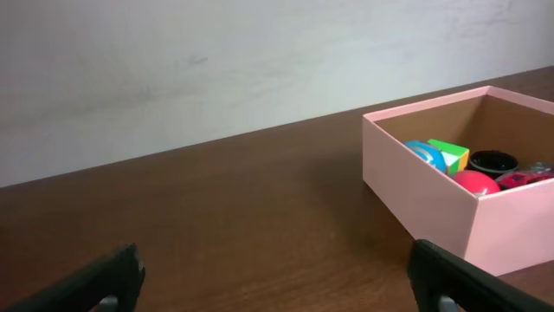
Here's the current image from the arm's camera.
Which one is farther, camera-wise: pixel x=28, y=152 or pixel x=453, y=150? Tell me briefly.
Pixel x=28, y=152, I'd say.

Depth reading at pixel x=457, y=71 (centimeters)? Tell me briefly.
Roughly 66.1 cm from the viewpoint.

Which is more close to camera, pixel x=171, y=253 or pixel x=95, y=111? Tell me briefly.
Pixel x=171, y=253 is the nearer one.

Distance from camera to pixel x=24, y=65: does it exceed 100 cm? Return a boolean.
false

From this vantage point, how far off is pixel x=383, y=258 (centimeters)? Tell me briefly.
Depth: 29.1 cm.

